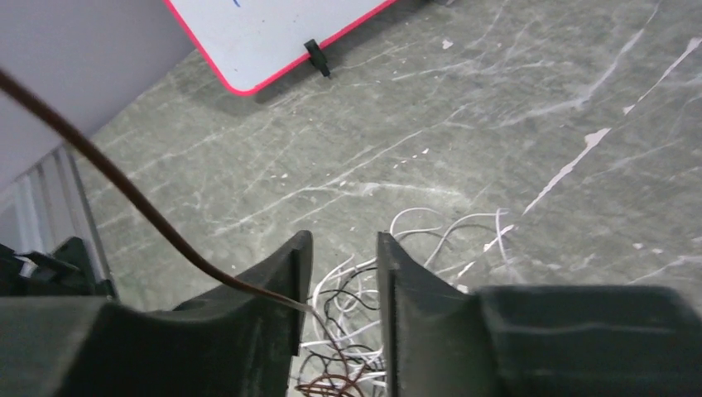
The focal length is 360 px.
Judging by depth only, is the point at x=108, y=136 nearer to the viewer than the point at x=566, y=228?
no
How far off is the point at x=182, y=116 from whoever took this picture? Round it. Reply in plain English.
Approximately 47 centimetres.
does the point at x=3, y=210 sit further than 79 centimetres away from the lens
no
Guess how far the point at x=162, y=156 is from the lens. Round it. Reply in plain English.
Depth: 45 centimetres.
